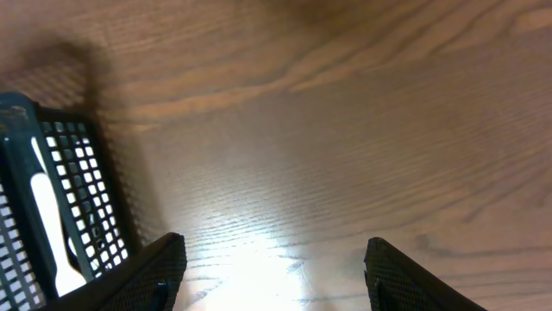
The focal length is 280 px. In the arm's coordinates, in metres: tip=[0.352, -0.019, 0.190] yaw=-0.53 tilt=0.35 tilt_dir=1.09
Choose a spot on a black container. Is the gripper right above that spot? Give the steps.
Black container: at (75, 167)
Going straight down, the gripper lands at: (277, 172)
Gap right in the picture: about -0.179 m
Gap up in the picture: about 0.010 m
Picture right, in the arm's axes = (cos(yaw), sin(yaw)) = (cos(-0.53), sin(-0.53)) = (0.863, -0.506)
Picture up, in the arm's axes = (-sin(yaw), cos(yaw)) = (0.506, 0.863)
Move = gap right * picture right + gap up * picture up = -0.179 * (0.863, -0.506) + 0.010 * (0.506, 0.863) = (-0.149, 0.099) m
Goal = tip + move = (0.352, -0.019) + (-0.149, 0.099) = (0.203, 0.080) m
Distance to move = sqrt((-0.149)^2 + 0.099^2) = 0.179 m
Lined up (within 0.02 m)? 0.179 >= 0.02, so no
